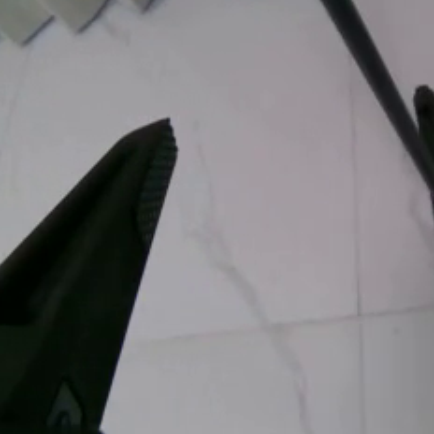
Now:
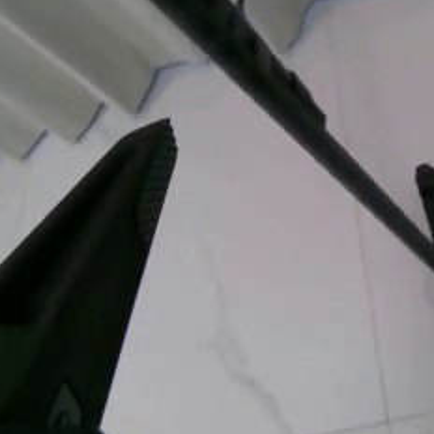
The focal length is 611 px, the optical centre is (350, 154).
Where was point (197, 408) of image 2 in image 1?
[176, 290]
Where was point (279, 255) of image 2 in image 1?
[273, 158]
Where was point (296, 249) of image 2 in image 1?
[290, 154]
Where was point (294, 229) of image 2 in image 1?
[290, 135]
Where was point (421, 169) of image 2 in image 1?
[421, 90]
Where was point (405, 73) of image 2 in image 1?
[416, 2]
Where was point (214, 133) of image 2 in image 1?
[220, 39]
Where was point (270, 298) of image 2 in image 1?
[259, 196]
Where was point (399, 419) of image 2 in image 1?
[371, 315]
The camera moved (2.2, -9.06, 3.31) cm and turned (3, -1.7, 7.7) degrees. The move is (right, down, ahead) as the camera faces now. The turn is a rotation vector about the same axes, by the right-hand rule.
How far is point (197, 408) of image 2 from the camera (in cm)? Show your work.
In image 1: (176, 290)
Lens distortion: small
Corrected for the turn = (176, 290) rotated by (-3, 1.7, -7.7) degrees = (215, 344)
Parallax in y = 344 − 408 = -64 px
Pixels from centre = 344 − 154 = 190 px
Depth = (focal length × move down − pixels from centre × move ahead) / parallax = (611 × (-9.06) − 190 × 3.31) / (-64) = (-5535.66 − 628.9) / (-64) = -6164.56 / (-64) = 96.3 cm
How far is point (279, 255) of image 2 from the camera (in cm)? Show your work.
In image 1: (273, 158)
Lens distortion: small
Corrected for the turn = (273, 158) rotated by (-3, 1.7, -7.7) degrees = (295, 199)
Parallax in y = 199 − 255 = -56 px
Pixels from centre = 199 − 154 = 45 px
Depth = (focal length × move down − pixels from centre × move ahead) / parallax = (611 × (-9.06) − 45 × 3.31) / (-56) = (-5535.66 − 148.95) / (-56) = -5684.61 / (-56) = 101.5 cm
